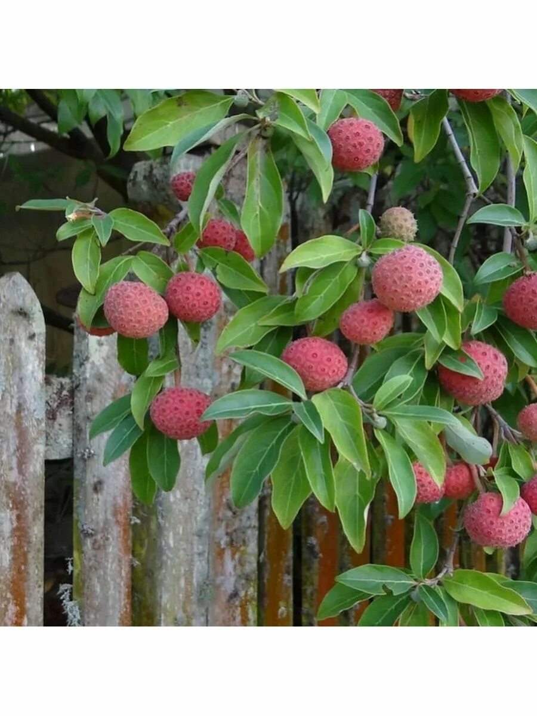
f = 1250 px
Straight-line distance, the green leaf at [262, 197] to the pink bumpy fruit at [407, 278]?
That's roughly 84 mm.
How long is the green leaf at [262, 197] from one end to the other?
Best guess, 55 mm.
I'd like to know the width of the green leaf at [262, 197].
Best guess: 17 mm.
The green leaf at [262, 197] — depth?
582 mm or so.
